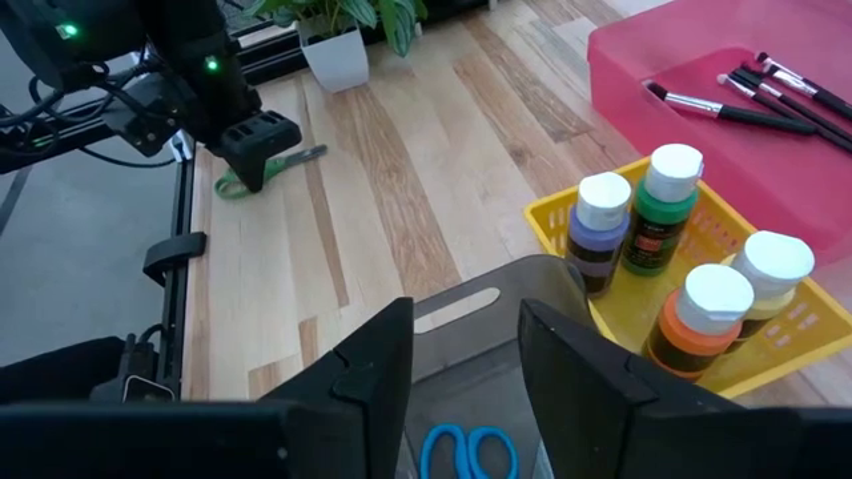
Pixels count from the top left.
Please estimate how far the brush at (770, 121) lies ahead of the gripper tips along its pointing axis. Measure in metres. 0.277 metres
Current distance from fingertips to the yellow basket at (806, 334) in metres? 0.239 metres
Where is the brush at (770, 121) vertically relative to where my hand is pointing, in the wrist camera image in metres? Up by 0.023 metres
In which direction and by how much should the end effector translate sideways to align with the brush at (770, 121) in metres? Right by 0.277 metres
